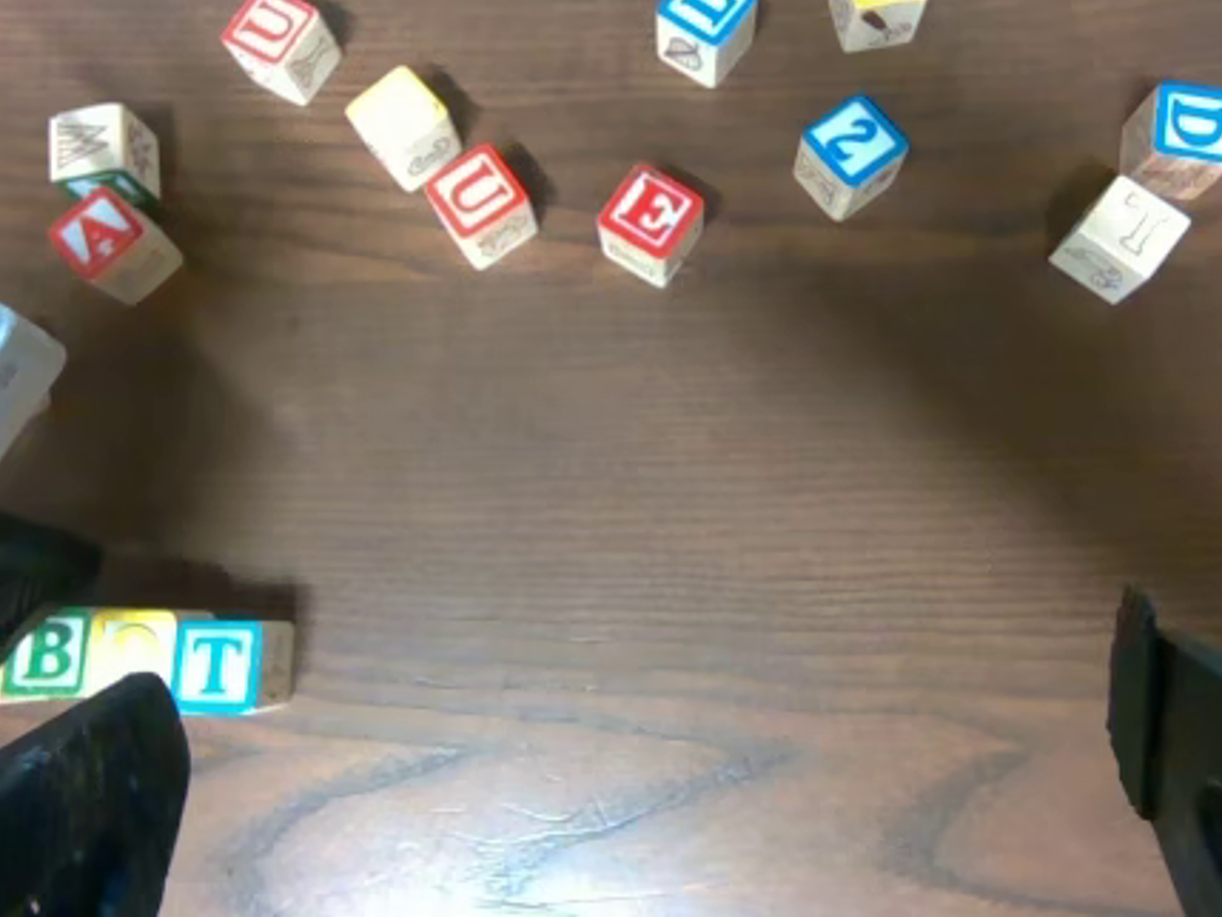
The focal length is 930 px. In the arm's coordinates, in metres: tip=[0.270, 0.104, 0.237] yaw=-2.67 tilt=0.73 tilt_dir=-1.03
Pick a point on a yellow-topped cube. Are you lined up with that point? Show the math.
Yellow-topped cube: pixel (135, 647)
Going straight down, the gripper lands at: (672, 699)
Gap right in the picture ≈ -0.181 m
Gap up in the picture ≈ 0.016 m
Picture right, in the arm's axes = (cos(yaw), sin(yaw)) = (cos(-2.67), sin(-2.67)) = (-0.891, -0.454)
Picture up, in the arm's axes = (-sin(yaw), cos(yaw)) = (0.454, -0.891)
Move = gap right × picture right + gap up × picture up = -0.181 × (-0.891, -0.454) + 0.016 × (0.454, -0.891) = (0.169, 0.068) m
Goal = tip + move = (0.270, 0.104) + (0.169, 0.068) = (0.439, 0.172) m
Length of the move = √(0.169² + 0.068²) = 0.182 m
Lined up (within 0.02 m)? 0.182 ≥ 0.02, so no
